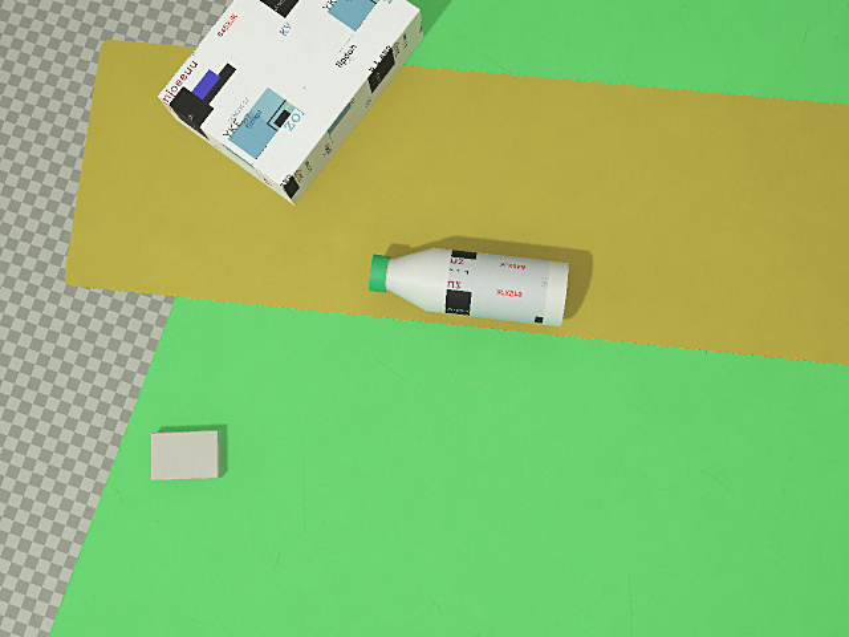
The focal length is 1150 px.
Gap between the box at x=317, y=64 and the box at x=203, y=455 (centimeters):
20
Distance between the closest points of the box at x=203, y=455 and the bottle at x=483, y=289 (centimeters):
17
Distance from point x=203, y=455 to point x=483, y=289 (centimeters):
26
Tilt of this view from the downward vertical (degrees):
9
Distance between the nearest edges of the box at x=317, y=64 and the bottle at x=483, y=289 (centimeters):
8
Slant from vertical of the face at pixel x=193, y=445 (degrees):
90
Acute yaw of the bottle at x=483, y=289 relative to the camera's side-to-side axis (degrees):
7
